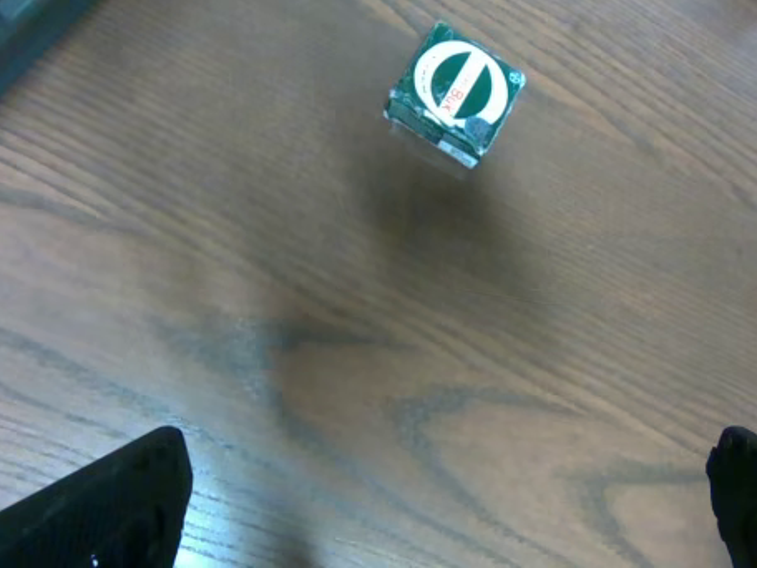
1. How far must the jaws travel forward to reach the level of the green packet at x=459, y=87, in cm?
around 25.0 cm
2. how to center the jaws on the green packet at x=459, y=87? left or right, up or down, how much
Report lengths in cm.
0.8 cm right and 3.1 cm up
